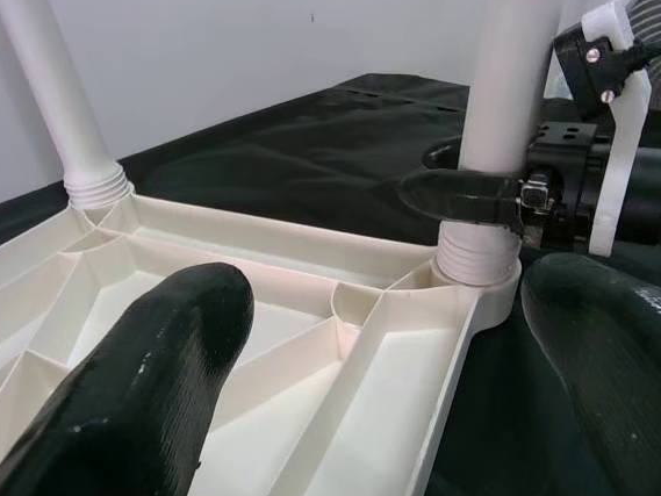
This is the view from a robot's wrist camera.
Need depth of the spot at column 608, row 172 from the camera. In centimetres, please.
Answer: About 19.2cm from the camera.
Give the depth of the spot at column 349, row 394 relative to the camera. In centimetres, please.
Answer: 22.2cm or so.
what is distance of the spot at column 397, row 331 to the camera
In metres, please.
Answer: 0.256m or so.
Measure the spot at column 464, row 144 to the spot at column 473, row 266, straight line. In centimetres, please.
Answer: I'd say 6.4cm.
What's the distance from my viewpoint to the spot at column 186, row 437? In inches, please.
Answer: I'd say 2.8in.
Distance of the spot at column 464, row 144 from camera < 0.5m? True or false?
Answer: True.
